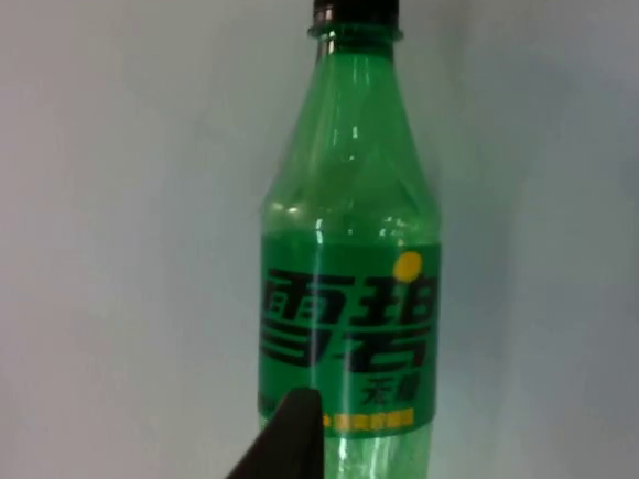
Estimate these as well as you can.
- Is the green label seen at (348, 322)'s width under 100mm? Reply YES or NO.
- YES
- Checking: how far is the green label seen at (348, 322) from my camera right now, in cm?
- Around 20.6cm.
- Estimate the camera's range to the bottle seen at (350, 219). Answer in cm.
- 20.8cm, roughly.
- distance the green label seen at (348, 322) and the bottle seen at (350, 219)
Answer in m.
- My estimate is 0.032m.
